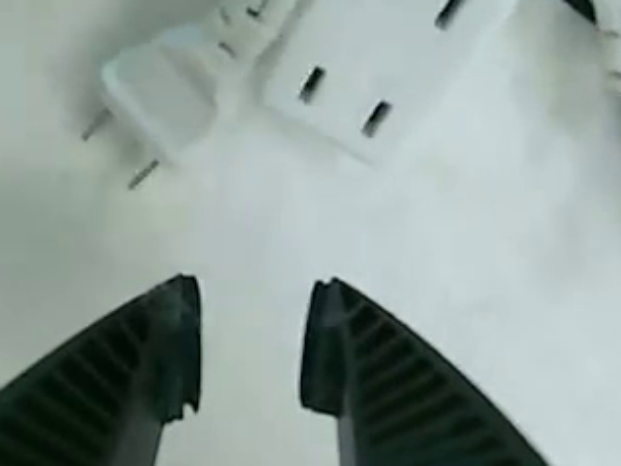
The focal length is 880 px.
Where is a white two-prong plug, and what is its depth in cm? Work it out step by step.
Position in the image: (169, 91)
Edges: (164, 32), (235, 109)
Size in pixels = sqrt((235 - 164)^2 + (109 - 32)^2) = 105 px
Actual size ≈ 1.9 cm
Depth = focal length * actual size / size in pixels = 880 * 1.9 / 105 = 15.9 cm
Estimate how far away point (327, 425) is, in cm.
18.9
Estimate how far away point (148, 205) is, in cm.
17.3
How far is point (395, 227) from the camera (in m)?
0.172
